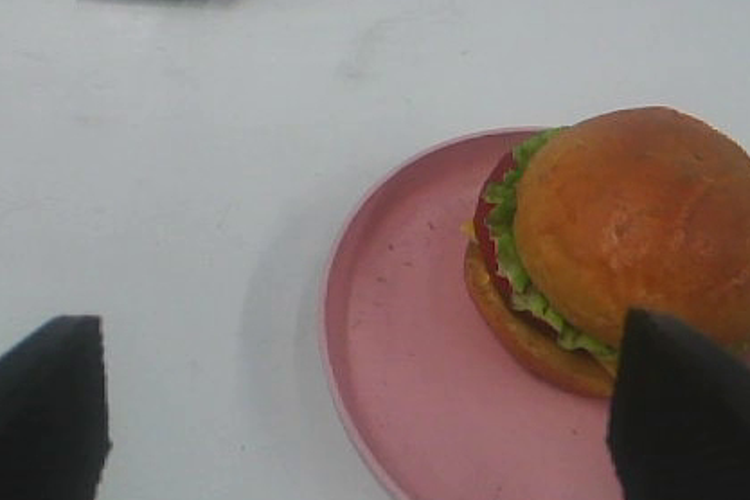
Operator: Would a 3in advance of the TCP along its approach vector fall short of the burger at 628,240?
Robot: yes
Operator: In this image, how far are the gripper's fingertips from the pink plate at 403,344 in inches?
Robot: about 10.6in
Operator: Lateral offset direction of the burger at 628,240 relative to the TCP: left or right?
Robot: right
